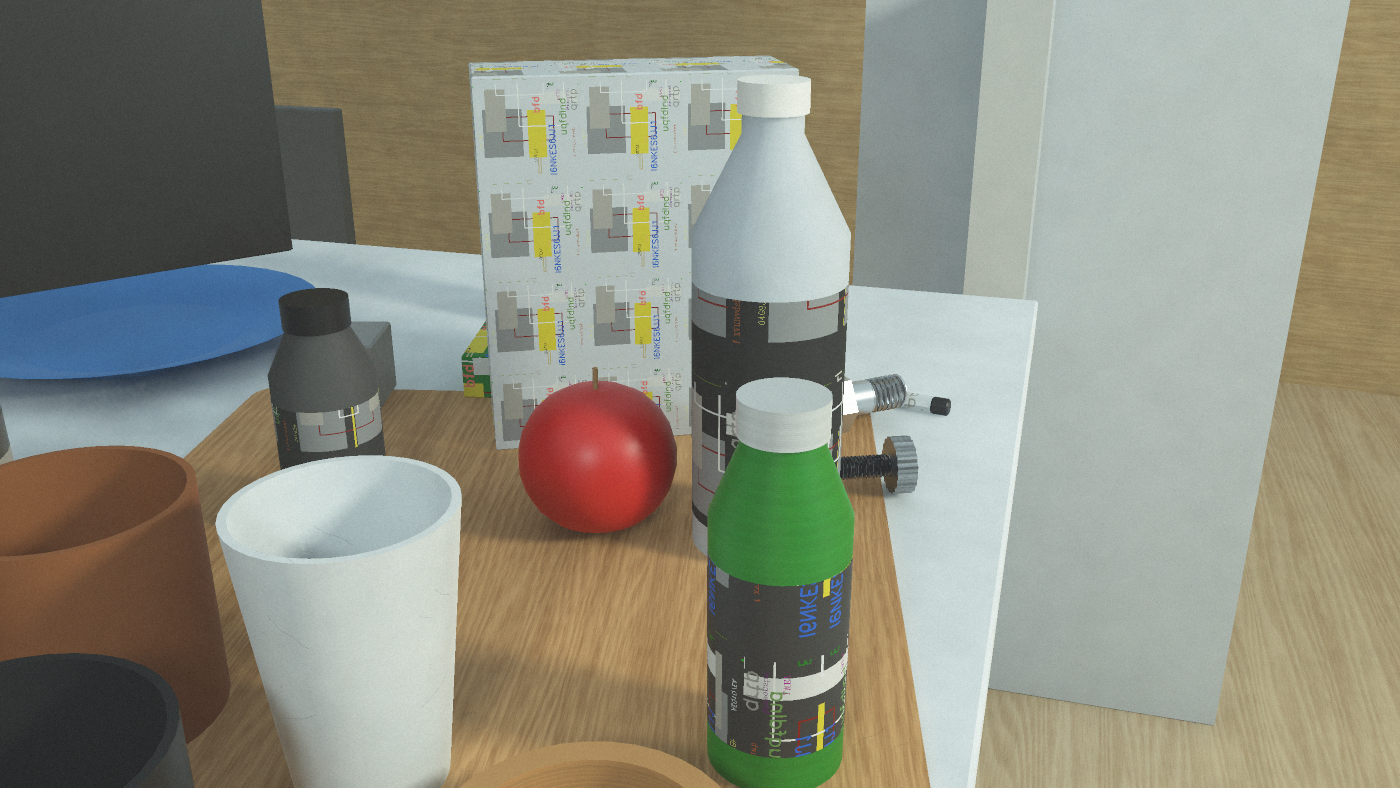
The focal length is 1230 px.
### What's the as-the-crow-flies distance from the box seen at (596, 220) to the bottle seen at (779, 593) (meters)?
Estimated: 0.302 metres.

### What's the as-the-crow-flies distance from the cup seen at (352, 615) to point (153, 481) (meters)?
Estimated: 0.149 metres.

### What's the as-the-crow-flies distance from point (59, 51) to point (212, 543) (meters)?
Estimated: 0.241 metres.

